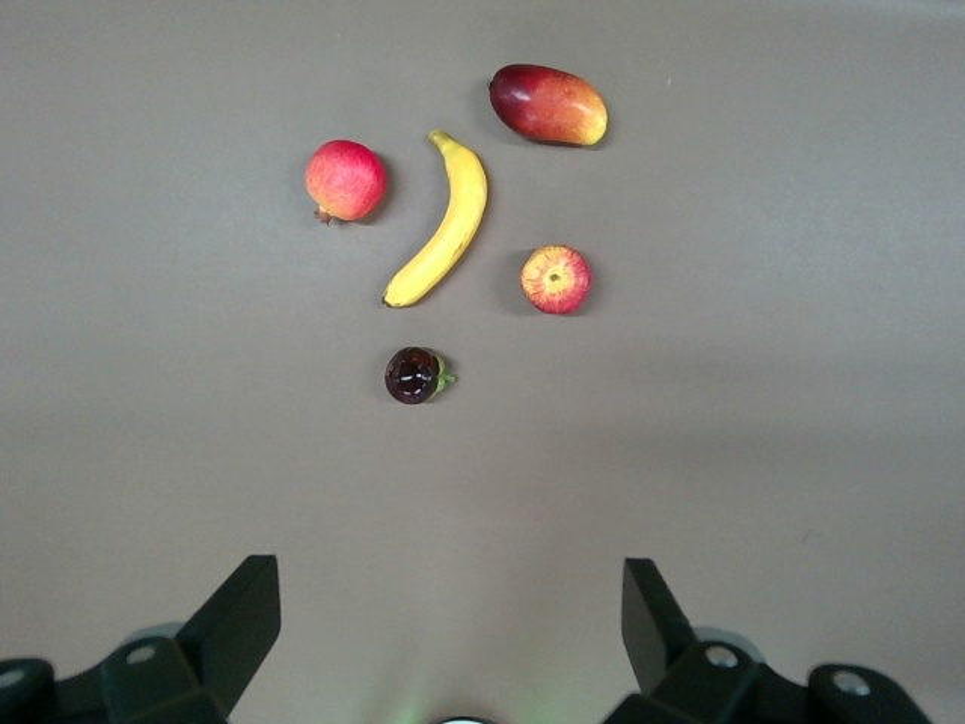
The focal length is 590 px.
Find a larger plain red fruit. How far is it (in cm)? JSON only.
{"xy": [548, 104], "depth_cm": 56.5}
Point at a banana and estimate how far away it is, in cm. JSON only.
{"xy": [438, 257], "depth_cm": 60.9}
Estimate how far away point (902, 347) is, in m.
0.631
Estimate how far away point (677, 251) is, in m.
0.630
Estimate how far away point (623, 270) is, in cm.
63.7
